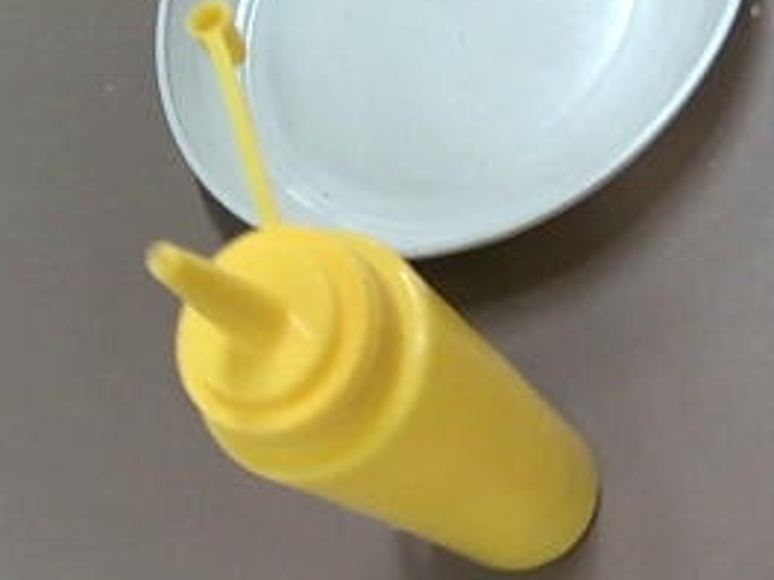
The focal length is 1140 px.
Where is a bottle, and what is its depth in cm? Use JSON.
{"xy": [391, 411], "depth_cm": 19.9}
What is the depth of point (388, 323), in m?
0.194
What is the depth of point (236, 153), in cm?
37.1
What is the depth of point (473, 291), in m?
0.350
